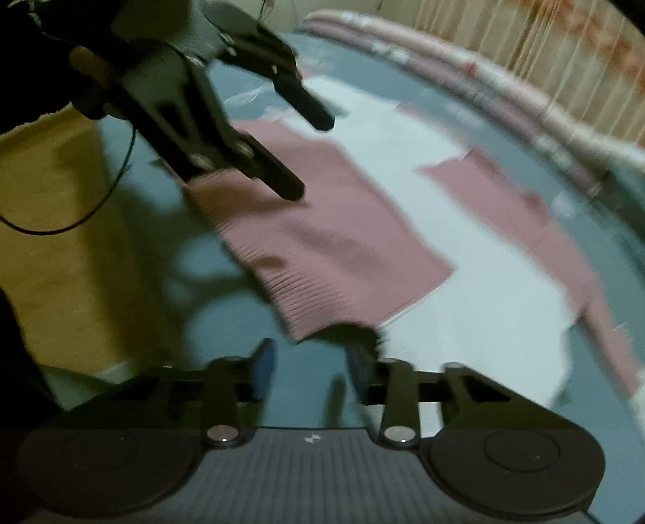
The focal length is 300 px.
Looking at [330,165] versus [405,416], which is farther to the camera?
[330,165]

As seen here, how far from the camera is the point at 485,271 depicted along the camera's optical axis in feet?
0.808

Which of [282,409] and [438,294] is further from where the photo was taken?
[438,294]

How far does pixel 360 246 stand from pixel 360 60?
0.990 meters

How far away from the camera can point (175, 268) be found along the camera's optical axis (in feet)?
0.636

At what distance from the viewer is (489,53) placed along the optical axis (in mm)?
1570

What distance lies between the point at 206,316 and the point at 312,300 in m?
0.067

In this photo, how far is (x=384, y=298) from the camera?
19.9cm

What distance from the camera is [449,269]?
23.3 centimetres

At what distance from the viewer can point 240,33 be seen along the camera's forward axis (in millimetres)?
140

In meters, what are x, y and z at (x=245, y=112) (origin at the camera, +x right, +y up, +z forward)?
(-0.095, 0.228, 0.363)

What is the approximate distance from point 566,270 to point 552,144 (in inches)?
30.38

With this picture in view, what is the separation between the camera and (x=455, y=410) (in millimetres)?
67

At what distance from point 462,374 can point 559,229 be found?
1.515 feet

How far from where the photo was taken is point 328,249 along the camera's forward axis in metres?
0.216

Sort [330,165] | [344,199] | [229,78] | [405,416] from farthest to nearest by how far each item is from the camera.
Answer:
[229,78] → [330,165] → [344,199] → [405,416]

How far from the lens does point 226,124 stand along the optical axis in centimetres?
12.6

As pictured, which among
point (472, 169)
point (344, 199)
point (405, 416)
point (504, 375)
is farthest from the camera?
point (472, 169)

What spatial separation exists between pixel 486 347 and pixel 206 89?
0.240 metres

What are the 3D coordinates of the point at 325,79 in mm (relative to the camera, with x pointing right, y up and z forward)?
(23, 423, 541)

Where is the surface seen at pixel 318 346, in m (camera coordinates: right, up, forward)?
(0.002, -0.043, 0.183)

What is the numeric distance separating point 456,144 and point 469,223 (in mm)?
231

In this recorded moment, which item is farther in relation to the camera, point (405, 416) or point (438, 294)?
point (438, 294)
